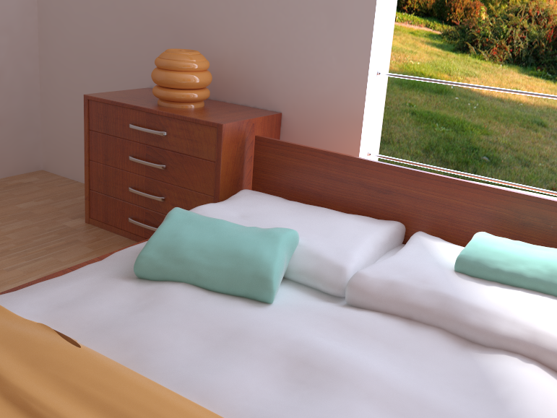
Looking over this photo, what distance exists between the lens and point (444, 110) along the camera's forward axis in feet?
14.5

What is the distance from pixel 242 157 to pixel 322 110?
0.39 m

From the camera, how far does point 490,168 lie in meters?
4.39

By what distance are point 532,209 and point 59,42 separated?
8.72ft

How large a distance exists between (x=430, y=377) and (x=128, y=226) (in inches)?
69.6

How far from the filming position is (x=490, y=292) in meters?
1.73

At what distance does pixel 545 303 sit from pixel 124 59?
2.38 metres

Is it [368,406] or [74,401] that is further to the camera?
[368,406]

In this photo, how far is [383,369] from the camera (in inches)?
58.2

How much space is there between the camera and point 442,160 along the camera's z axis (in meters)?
4.52

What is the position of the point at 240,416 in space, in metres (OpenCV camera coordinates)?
(-0.07, 0.41, 1.28)

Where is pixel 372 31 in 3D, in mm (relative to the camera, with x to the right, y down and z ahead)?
(363, -688, 2462)

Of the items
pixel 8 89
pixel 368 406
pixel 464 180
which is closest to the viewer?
pixel 368 406

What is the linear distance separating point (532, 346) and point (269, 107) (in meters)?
1.62

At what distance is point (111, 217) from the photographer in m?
2.96

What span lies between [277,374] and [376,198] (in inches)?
41.1

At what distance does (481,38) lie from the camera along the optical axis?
4197 millimetres

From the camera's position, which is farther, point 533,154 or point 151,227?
point 533,154

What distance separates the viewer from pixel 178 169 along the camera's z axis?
2645 mm

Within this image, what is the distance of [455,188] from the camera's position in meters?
2.16

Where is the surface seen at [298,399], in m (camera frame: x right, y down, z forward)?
(0.04, 0.40, 1.36)

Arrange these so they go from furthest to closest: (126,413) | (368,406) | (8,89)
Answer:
(8,89), (368,406), (126,413)

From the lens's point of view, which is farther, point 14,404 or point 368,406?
point 368,406
